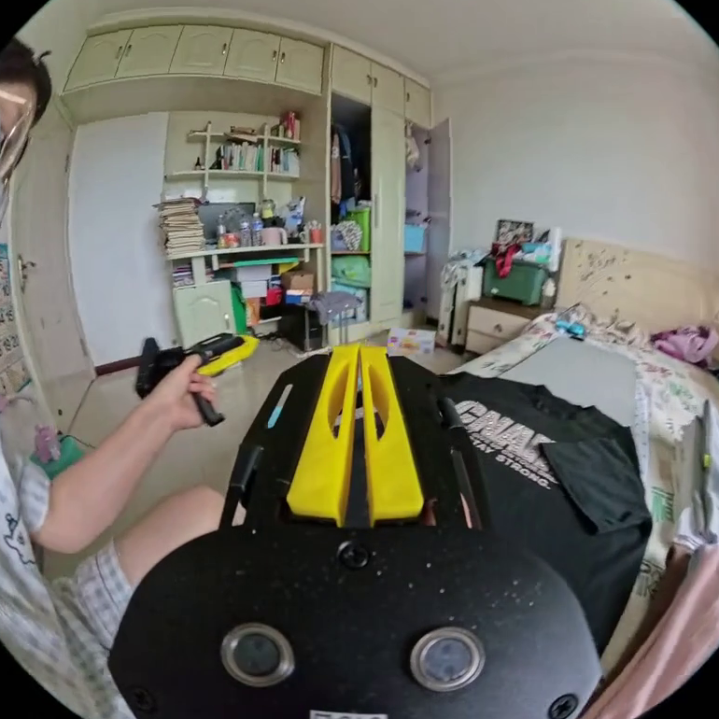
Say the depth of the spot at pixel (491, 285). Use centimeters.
185.3 centimeters
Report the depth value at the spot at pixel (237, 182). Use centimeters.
179.0 centimeters
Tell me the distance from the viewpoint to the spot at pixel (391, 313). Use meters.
2.577 meters
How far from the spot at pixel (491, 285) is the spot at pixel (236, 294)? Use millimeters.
1998 millimeters
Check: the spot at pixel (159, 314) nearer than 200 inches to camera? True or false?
true
